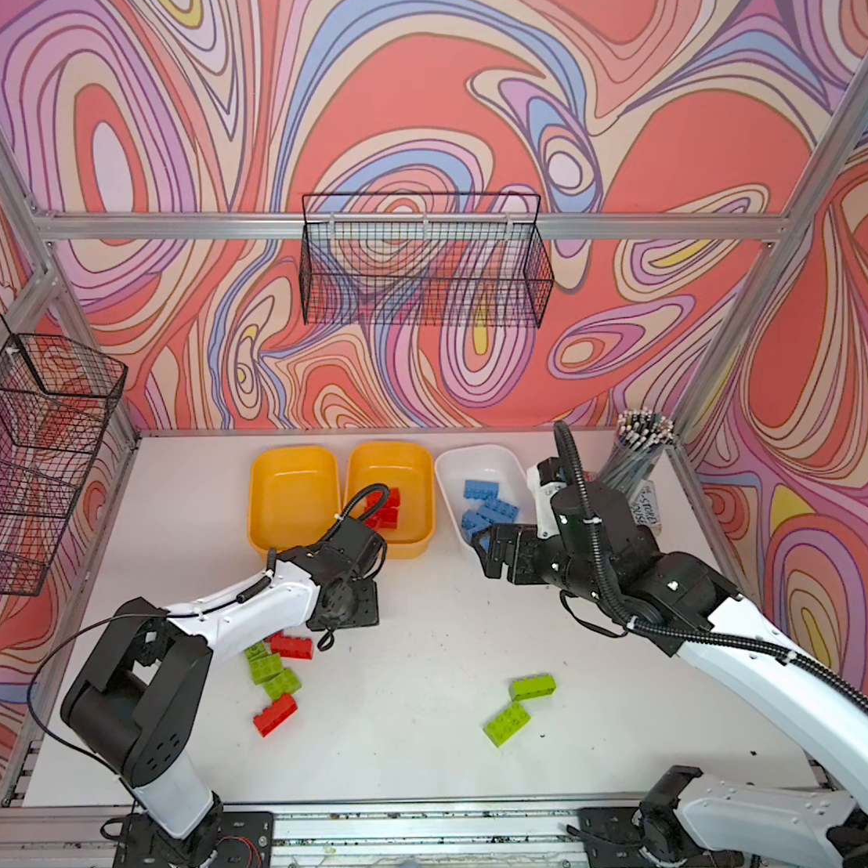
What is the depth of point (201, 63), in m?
0.789
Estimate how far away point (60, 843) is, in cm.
75.6
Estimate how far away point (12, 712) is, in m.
0.869
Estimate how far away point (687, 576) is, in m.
0.514
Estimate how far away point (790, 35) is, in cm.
77.0
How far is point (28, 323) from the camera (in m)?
0.860
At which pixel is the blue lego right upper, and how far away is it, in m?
(473, 488), 1.109 m
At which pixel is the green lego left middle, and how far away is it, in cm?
(261, 670), 88.2 cm
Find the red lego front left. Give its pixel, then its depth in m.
(273, 717), 0.825 m
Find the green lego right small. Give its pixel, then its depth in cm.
(541, 685), 86.9 cm
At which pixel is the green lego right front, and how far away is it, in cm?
(502, 731), 83.0 cm
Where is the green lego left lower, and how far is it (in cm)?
(286, 683), 86.6 cm
